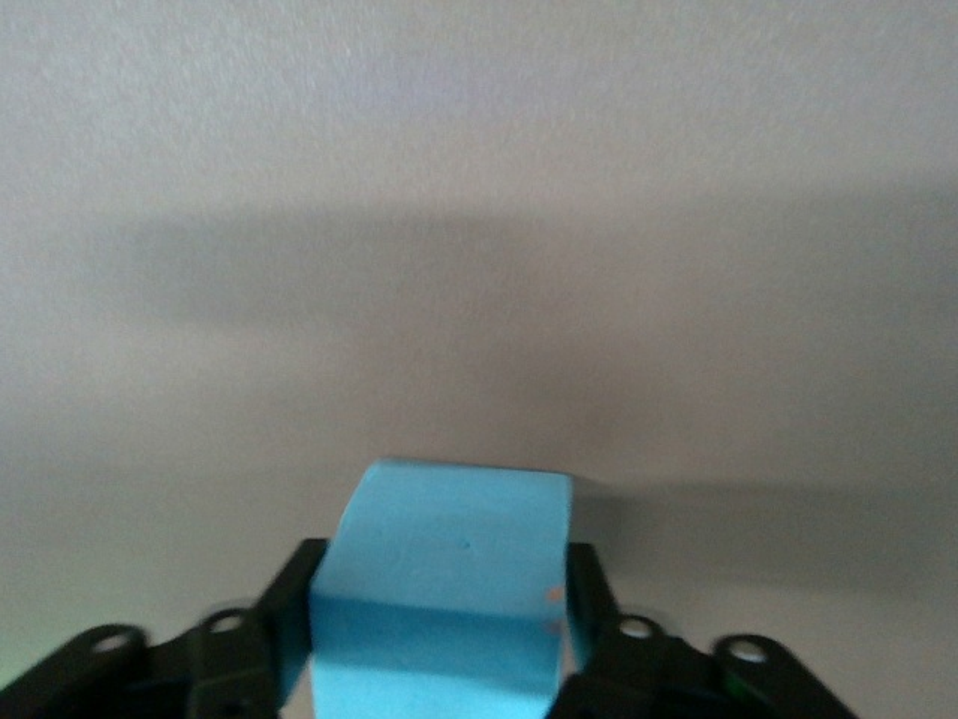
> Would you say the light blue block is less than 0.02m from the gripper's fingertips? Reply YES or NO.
NO.
